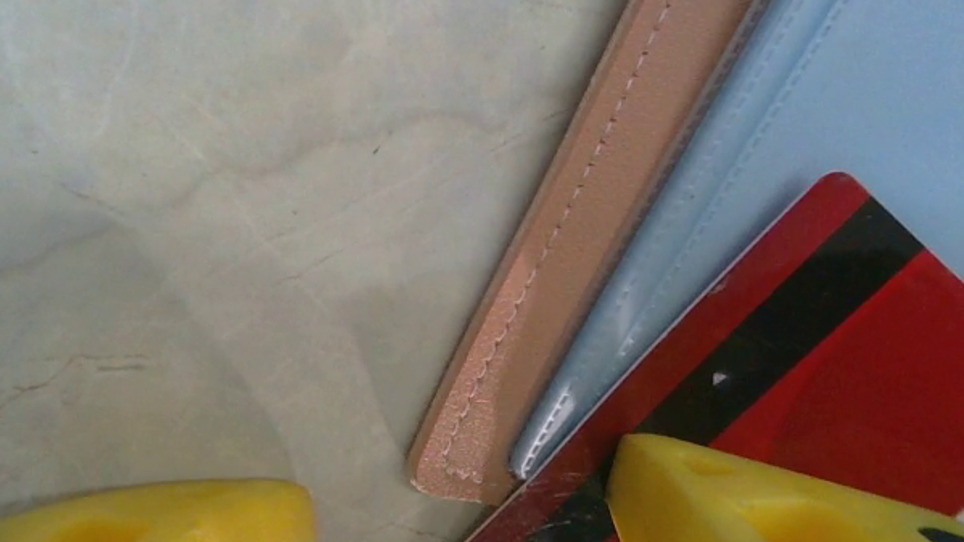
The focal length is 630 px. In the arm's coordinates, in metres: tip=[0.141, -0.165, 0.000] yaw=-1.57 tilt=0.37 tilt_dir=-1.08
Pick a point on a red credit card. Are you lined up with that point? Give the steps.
Red credit card: pixel (815, 364)
Where the gripper would land: (445, 469)
Gap right in the image ≈ 0.050 m
Gap up in the image ≈ 0.016 m
Image right, in the arm's axes = (cos(yaw), sin(yaw)) = (cos(-1.57), sin(-1.57)) = (0.001, -1.000)
Image up, in the arm's axes = (-sin(yaw), cos(yaw)) = (1.000, 0.001)
Move = gap right · image right + gap up · image up = 0.050 · (0.001, -1.000) + 0.016 · (1.000, 0.001) = (0.016, -0.050) m
New position = tip + move = (0.141, -0.165) + (0.016, -0.050) = (0.157, -0.215) m
Length of the move = √(0.016² + (-0.050)²) = 0.052 m
Lined up (within 0.02 m)? 0.052 ≥ 0.02, so no
